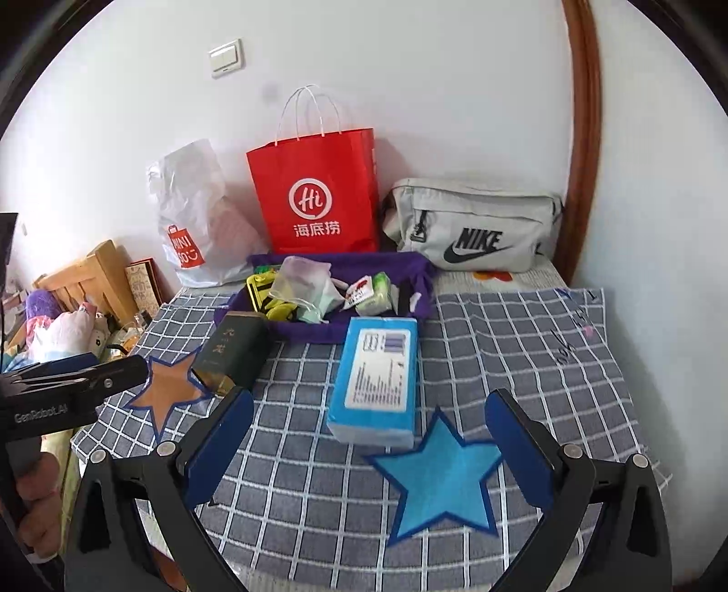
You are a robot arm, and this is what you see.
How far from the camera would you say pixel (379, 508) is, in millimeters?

It's 239 mm away.

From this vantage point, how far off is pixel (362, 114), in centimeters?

Looks like 48.5 cm.

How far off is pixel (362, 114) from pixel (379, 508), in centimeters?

The distance is about 66.3 cm.

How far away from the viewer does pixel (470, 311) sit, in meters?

It's 0.448 m away.

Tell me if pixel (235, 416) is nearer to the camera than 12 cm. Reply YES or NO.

YES

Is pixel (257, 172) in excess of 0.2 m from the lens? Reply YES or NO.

YES

